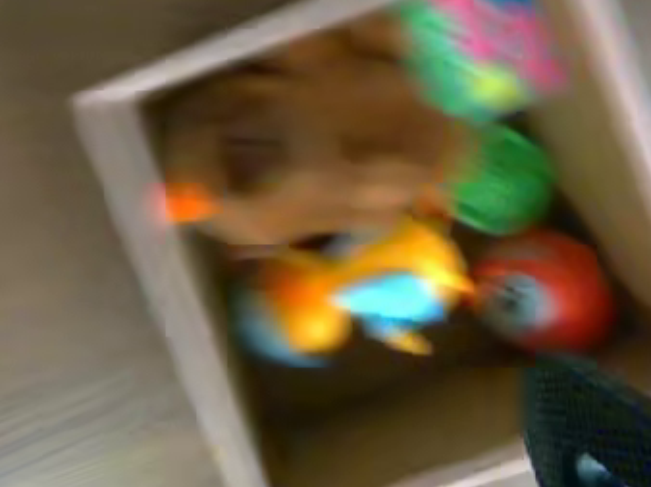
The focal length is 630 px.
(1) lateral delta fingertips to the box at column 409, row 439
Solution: 81 millimeters right
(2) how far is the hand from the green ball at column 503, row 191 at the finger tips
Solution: about 251 millimeters
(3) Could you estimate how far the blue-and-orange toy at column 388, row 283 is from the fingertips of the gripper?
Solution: about 209 millimeters
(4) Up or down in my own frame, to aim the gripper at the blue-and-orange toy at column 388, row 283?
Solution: down
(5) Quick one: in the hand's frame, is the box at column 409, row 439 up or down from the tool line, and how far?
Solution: 167 millimeters down
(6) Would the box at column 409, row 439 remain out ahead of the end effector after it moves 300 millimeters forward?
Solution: no
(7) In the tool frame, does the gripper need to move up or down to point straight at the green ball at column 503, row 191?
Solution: down
